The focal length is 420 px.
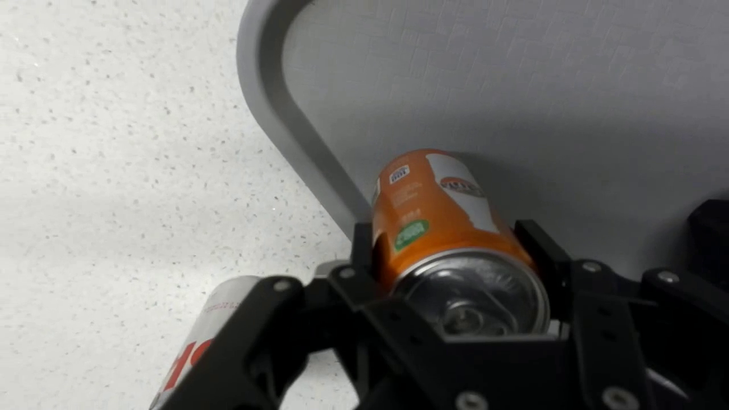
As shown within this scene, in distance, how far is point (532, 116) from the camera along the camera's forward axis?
239mm

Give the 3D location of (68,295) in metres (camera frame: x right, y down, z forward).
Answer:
(-0.214, 0.068, 0.297)

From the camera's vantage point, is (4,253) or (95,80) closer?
(95,80)

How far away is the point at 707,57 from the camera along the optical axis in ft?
0.738

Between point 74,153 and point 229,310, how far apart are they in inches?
5.24

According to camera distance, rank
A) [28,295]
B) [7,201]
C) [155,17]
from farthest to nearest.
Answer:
[28,295] > [7,201] > [155,17]

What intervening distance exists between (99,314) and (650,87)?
0.390m

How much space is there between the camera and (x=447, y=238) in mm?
130

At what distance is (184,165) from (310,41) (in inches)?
4.28

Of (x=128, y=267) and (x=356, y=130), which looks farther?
(x=128, y=267)

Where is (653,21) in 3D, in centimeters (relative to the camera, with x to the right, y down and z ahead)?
(14.9, -9.4, 21.7)

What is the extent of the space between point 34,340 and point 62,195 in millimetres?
135

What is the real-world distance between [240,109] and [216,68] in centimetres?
2.5

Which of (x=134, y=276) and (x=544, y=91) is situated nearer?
(x=544, y=91)

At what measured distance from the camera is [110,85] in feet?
0.768

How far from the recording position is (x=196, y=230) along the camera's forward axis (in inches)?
10.79

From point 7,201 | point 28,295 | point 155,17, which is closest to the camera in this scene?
point 155,17

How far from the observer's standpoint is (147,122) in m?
0.243

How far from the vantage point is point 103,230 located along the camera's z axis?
0.899 ft

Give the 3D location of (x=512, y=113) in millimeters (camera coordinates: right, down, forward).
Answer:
(83, -50, 238)

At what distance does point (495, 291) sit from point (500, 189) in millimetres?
140

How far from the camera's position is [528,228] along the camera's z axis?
158mm

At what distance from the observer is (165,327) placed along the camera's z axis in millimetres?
310
